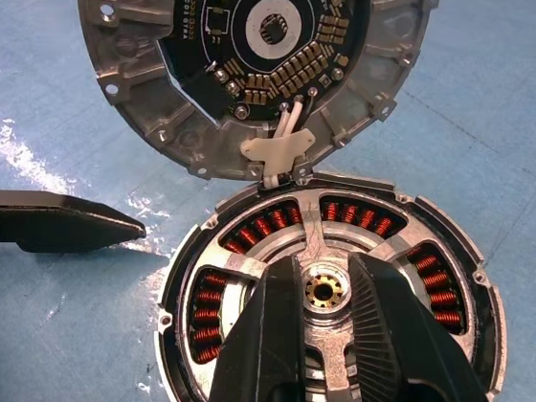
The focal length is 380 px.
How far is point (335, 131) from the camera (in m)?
0.12
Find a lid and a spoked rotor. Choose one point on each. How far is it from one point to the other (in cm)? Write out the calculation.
Lid: pixel (266, 52), depth ≈ 10.3 cm
Spoked rotor: pixel (308, 229), depth ≈ 11.7 cm
Gap across the image ≈ 5.1 cm
Depth gap = 11.7 − 10.3 = 1.4 cm
Straight-line distance = √(gap across the image² + depth gap²) = √(5.1² + 1.4²) = 5.3 cm
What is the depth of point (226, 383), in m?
0.06
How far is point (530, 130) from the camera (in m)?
0.18
